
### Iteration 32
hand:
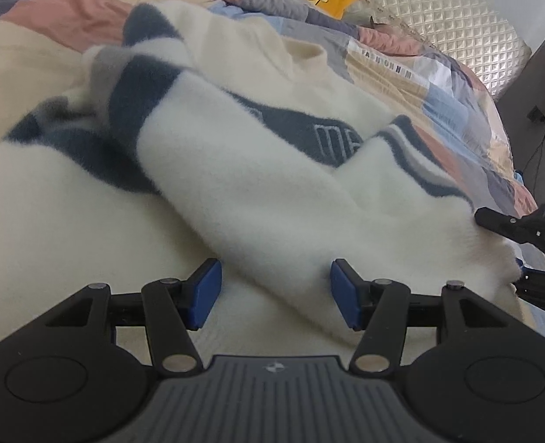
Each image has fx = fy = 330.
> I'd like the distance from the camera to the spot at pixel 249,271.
approximately 174 millimeters

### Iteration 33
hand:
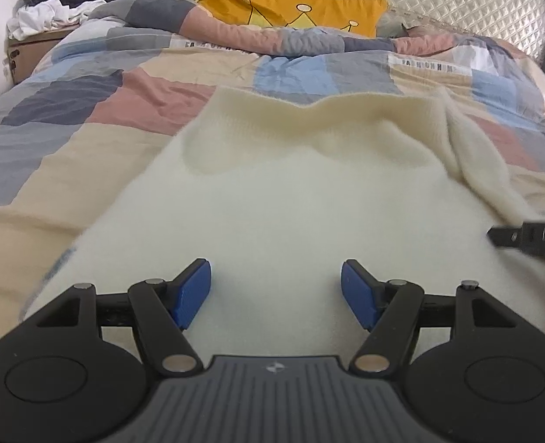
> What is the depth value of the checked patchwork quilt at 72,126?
approximately 388 millimeters
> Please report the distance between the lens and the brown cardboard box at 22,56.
approximately 766 millimeters
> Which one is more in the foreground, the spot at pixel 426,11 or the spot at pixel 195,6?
the spot at pixel 195,6

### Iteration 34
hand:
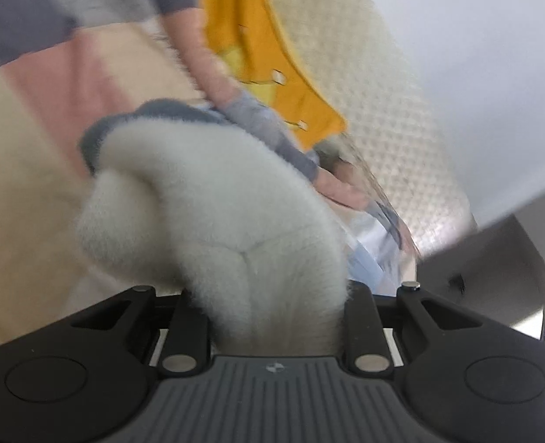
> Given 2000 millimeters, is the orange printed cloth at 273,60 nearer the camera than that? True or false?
true
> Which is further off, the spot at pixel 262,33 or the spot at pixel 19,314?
the spot at pixel 262,33
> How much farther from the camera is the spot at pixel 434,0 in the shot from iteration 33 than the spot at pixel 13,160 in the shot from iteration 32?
801 millimeters
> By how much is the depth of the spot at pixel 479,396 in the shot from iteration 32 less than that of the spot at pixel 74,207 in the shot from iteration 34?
257 millimeters
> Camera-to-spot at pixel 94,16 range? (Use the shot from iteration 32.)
approximately 304 millimeters
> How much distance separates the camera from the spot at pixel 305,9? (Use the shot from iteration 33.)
approximately 880 millimeters
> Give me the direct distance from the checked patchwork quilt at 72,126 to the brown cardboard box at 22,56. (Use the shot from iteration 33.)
approximately 800 millimeters
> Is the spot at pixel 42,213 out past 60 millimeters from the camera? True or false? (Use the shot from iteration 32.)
true
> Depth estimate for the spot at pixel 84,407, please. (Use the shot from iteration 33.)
approximately 46 millimeters
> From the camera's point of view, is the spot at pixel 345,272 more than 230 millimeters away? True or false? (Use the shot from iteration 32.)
false
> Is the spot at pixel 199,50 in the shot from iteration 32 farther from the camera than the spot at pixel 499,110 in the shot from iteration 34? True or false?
false
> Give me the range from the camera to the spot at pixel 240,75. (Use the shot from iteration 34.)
approximately 840 millimeters
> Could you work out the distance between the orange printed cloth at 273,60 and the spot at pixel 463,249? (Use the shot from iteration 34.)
approximately 1439 millimeters
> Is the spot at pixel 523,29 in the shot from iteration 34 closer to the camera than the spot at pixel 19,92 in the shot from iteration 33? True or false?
false
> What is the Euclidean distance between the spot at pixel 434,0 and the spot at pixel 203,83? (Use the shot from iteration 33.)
approximately 1045 millimeters
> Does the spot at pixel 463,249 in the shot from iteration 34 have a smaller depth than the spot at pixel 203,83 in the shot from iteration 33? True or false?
false
